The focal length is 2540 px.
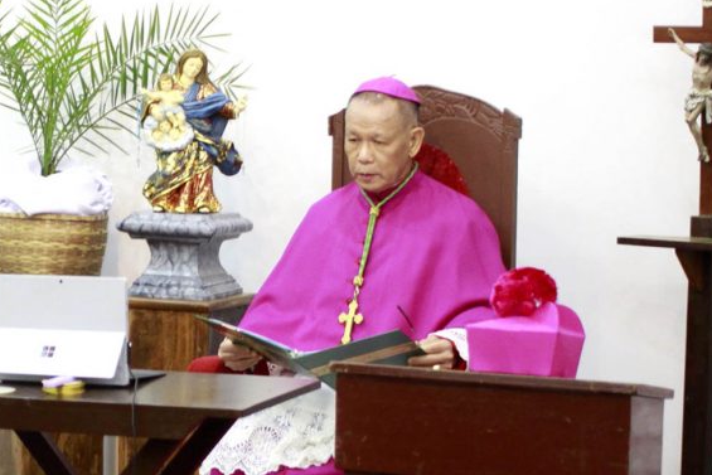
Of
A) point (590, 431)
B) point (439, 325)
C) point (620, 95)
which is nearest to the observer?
point (590, 431)

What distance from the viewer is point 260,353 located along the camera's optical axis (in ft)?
23.5

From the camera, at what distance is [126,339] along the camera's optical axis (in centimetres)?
659

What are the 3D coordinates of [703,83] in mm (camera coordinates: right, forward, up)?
(1177, 8585, 520)

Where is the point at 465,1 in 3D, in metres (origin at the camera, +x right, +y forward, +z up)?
(0.43, 9.95, 0.92)

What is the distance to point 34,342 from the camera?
6623 mm

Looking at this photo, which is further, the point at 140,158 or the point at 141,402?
the point at 140,158

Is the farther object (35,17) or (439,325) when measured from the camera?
(35,17)

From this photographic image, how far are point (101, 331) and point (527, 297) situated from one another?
110cm

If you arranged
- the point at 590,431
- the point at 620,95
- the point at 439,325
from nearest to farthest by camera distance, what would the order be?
the point at 590,431 → the point at 439,325 → the point at 620,95

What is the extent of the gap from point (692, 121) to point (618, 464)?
118 inches

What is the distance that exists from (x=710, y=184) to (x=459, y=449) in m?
2.86

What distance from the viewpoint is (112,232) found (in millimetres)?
11026

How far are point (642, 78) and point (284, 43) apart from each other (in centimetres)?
165

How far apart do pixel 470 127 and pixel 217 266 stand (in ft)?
4.54

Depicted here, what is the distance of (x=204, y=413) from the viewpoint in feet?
19.9

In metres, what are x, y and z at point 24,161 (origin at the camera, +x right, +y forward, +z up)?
(-1.33, 10.20, 0.30)

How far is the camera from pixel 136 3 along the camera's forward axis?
10.8m

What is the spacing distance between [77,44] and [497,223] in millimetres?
2133

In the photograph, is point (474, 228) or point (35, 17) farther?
point (35, 17)

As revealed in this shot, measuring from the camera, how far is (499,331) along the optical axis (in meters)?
6.39

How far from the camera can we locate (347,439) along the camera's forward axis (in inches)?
247

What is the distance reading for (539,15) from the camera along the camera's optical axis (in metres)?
9.77
